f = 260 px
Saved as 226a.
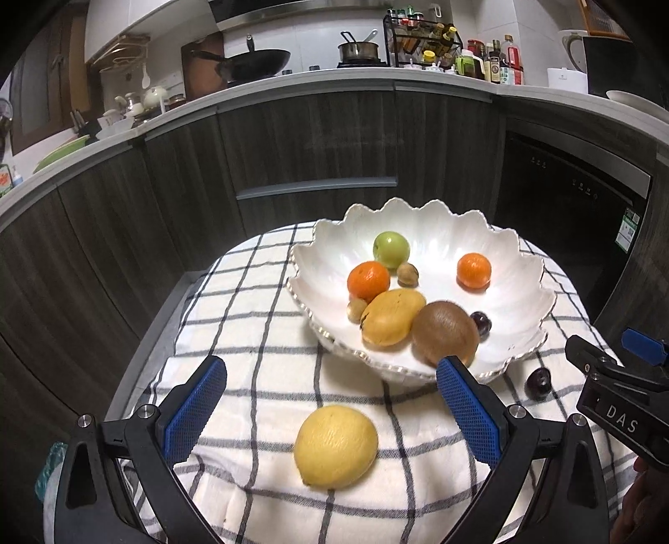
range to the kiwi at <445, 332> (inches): 8
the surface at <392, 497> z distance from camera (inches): 5
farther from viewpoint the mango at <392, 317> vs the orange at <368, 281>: orange
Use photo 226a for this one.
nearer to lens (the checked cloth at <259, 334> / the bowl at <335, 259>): checked cloth
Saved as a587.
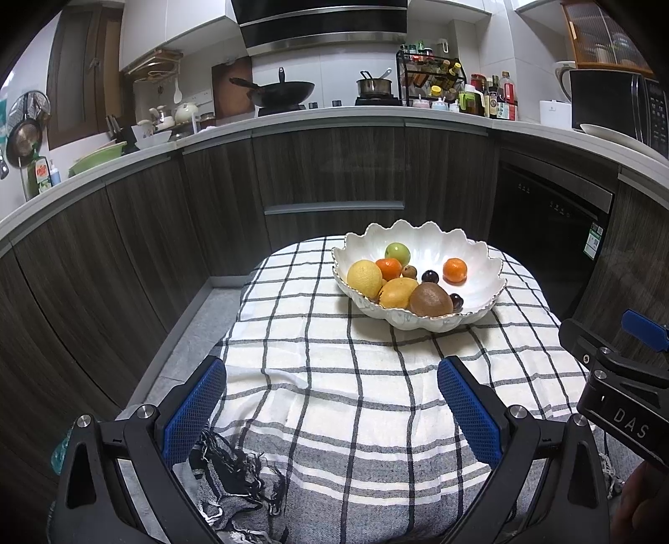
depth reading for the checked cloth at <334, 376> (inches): 12
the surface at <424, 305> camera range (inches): 13
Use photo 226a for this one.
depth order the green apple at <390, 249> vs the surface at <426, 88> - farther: surface at <426, 88>
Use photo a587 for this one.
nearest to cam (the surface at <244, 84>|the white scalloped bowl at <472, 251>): white scalloped bowl at <472, 251>
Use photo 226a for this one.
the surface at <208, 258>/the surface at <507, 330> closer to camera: surface at <507, 330>
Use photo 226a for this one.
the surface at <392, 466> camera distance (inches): 6
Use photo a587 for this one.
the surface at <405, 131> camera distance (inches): 32
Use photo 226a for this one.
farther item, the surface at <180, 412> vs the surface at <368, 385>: surface at <368, 385>
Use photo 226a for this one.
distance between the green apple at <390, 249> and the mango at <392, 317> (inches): 4
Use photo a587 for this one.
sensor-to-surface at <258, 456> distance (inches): 8
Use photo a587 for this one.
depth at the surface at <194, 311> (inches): 45
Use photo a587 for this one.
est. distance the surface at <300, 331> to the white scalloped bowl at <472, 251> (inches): 13
